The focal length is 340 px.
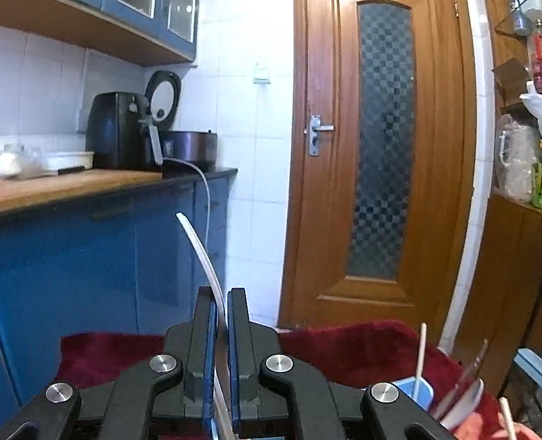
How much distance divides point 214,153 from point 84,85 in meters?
0.650

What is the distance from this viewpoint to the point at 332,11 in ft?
4.313

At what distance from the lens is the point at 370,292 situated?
1534 mm

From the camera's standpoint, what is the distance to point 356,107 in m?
1.392

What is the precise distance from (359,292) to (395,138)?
0.726 m

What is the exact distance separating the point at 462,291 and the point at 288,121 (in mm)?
1170

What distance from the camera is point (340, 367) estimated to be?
455 millimetres

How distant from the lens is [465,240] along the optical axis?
1401 mm

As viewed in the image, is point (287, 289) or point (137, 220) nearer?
point (137, 220)

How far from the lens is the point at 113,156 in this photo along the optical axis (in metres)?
1.032

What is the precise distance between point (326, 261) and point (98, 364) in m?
1.258

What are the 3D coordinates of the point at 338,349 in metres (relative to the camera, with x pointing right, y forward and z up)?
(0.112, 0.502, -0.205)

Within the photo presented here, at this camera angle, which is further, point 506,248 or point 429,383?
point 506,248

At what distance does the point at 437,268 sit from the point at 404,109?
0.744m

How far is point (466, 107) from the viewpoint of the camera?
1291 mm

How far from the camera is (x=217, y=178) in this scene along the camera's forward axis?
1430 millimetres

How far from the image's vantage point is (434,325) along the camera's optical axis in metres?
1.495

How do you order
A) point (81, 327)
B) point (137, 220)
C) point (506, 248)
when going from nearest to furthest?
point (81, 327) < point (137, 220) < point (506, 248)

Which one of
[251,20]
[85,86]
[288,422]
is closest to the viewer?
[288,422]

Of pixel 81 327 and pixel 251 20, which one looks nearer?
pixel 81 327

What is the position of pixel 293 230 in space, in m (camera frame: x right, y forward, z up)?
(0.102, 1.553, -0.048)

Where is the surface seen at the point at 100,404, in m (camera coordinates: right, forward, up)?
(-0.039, 0.065, -0.045)

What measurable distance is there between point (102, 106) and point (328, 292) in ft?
4.164
